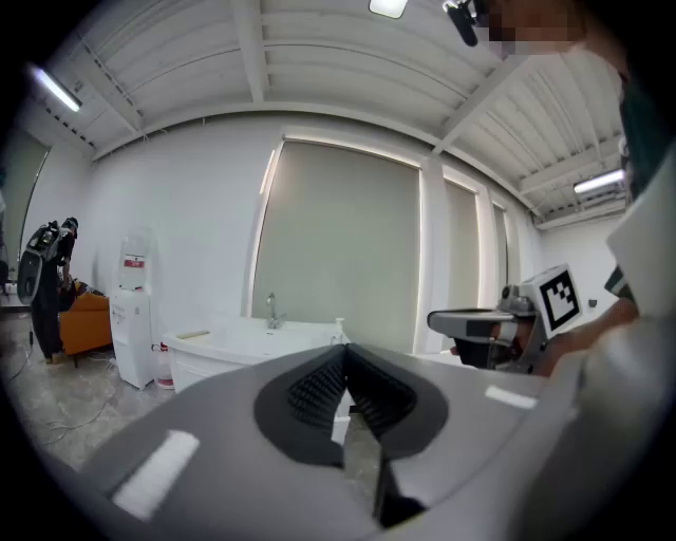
Along the camera's viewing axis, the point at x=296, y=216 is 1.31 m out.
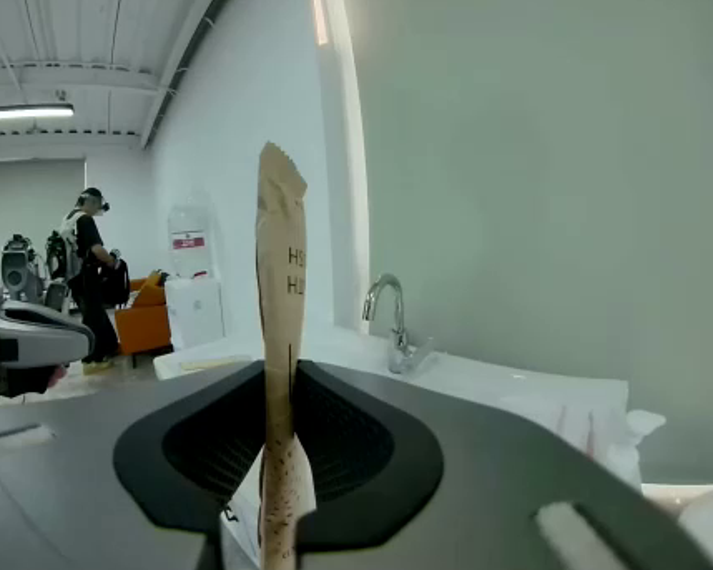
Along the camera's viewing axis, the point at x=137, y=138 is 2.52 m out.
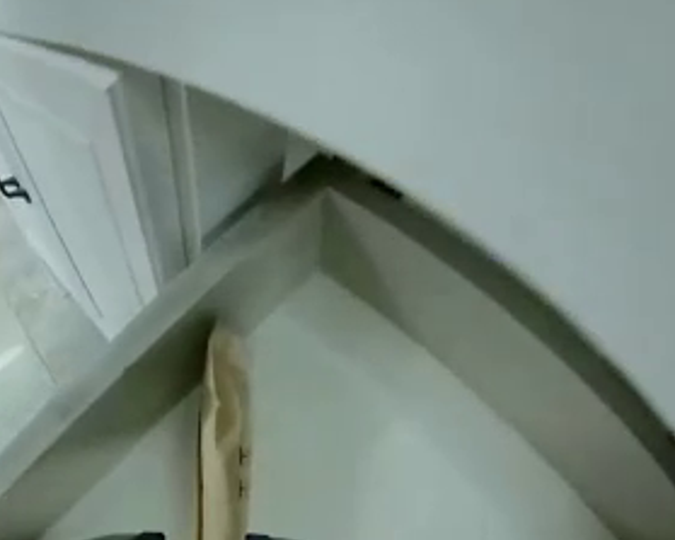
Along the camera's viewing axis, the point at x=214, y=134 is 0.13 m out.
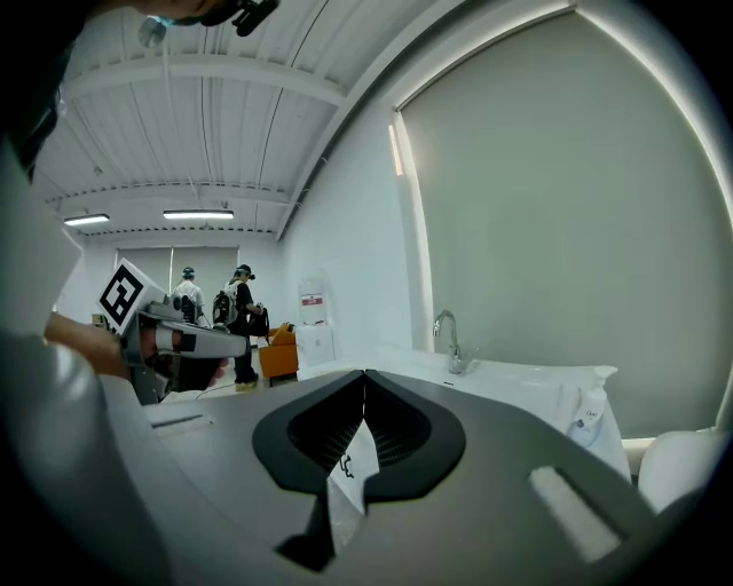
Along the camera's viewing axis, the point at x=381, y=222 is 0.99 m out.
